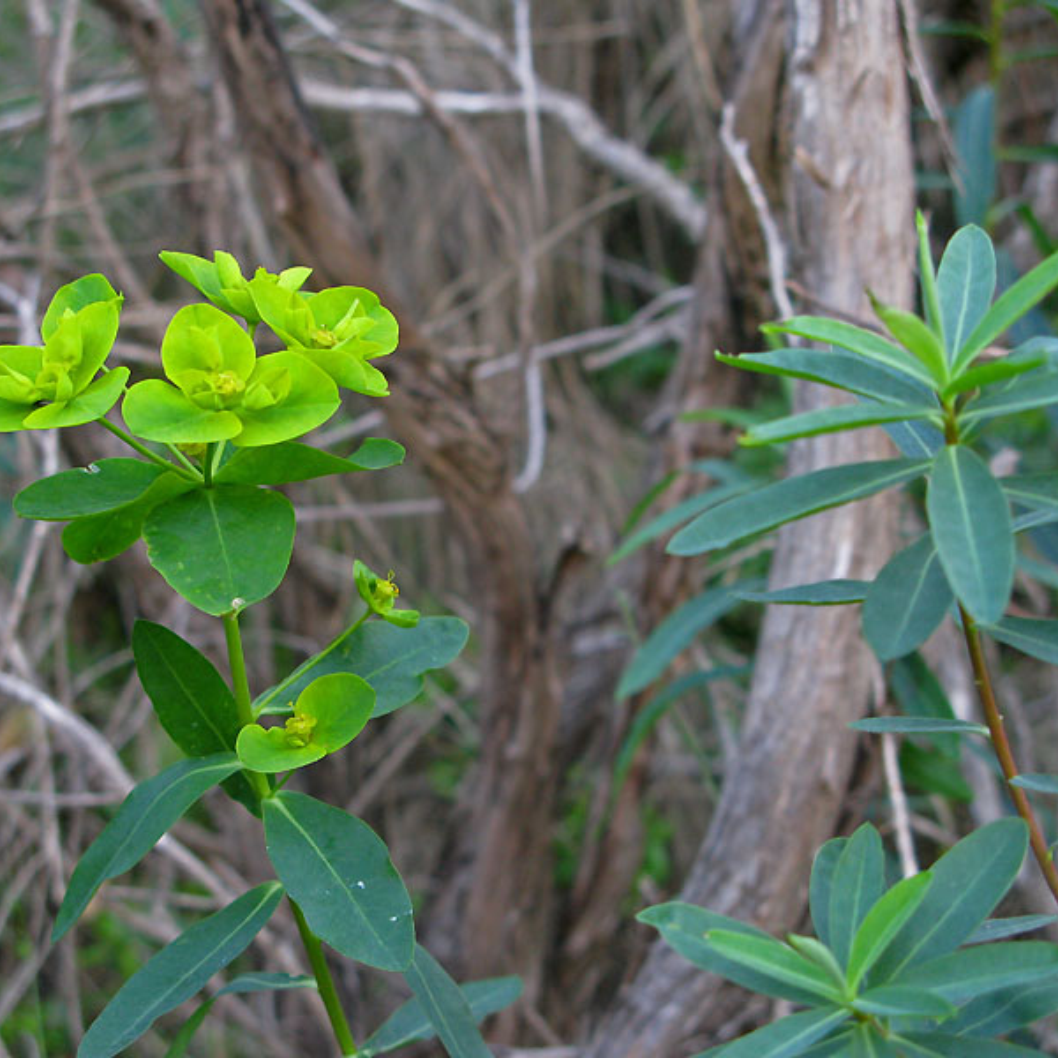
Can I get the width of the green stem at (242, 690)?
0.2 cm
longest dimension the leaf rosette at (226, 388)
2.5 cm
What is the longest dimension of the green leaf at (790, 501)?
3.5 cm
